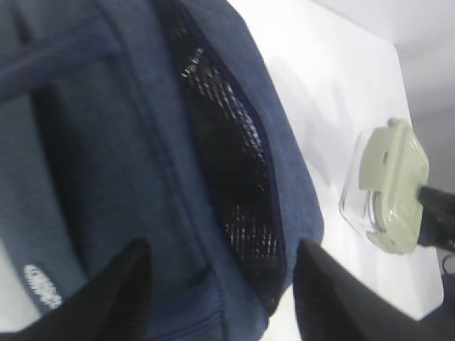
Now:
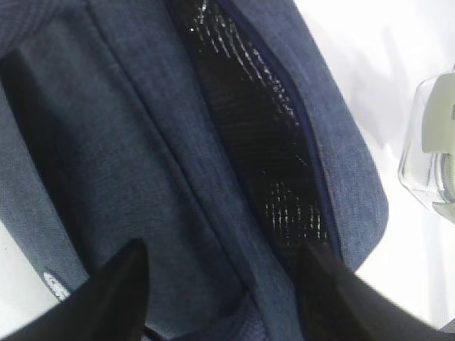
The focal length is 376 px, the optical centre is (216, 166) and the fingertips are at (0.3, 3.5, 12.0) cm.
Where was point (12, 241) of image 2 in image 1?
out of view
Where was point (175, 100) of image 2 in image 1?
[172, 123]
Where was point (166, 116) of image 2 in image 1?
[166, 134]
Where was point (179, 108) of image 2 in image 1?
[174, 130]
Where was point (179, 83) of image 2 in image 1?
[175, 112]
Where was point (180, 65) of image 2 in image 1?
[177, 99]
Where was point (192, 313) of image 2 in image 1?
[168, 286]
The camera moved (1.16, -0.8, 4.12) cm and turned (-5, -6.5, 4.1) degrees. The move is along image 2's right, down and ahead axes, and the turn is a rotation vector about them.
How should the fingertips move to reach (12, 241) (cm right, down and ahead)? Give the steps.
In image 1: out of view, so can't triangulate
Depth by eye ≈ 24.6 cm
Right of the camera = (x - centre x) · depth / focal length = (12 - 216) · 24.6 / 376 = -13.3 cm
Down from the camera = (y - centre y) · depth / focal length = (241 - 166) · 24.6 / 376 = 4.9 cm
Offset = (right, down, depth) - fingertips = (-13.3, 4.9, 24.6) - (0.3, 3.5, 12.0) = (-13.6, 1.4, 12.6) cm
Between the fingers? no
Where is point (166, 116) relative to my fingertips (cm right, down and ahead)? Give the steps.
In image 1: (166, 134)
Lens distortion: small
Without the rotation = (166, 134) rotated by (5, 6.5, -4.1) degrees = (205, 103)
Shift in x = 205 - 166 = 39 px
Pixels from centre = 205 - 216 = -11 px
Depth = (focal length · move right - pixels from centre · move ahead) / shift = (376 · 1.16 - (-11) · 4.12) / 39 = (436.16 - (-45.32)) / 39 = 481.48 / 39 = 12.3 cm
Right of the camera = (x - centre x) · depth / focal length = (166 - 216) · 12.3 / 376 = -1.6 cm
Down from the camera = (y - centre y) · depth / focal length = (116 - 166) · 12.3 / 376 = -1.6 cm
Offset = (right, down, depth) - fingertips = (-1.6, -1.6, 12.3) - (0.3, 3.5, 12.0) = (-1.9, -5.1, 0.3) cm
Between the fingers? no
